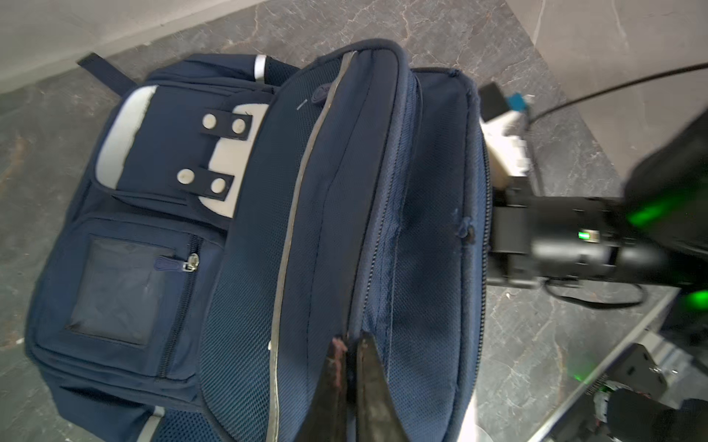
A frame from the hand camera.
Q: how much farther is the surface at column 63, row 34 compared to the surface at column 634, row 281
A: 6.0 in
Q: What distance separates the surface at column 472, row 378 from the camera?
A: 3.6 in
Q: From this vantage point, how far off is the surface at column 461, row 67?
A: 16.4 in
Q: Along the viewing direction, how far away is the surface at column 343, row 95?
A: 5.3 in
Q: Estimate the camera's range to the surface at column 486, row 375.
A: 13.4 in
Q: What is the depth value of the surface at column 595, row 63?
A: 17.0 in
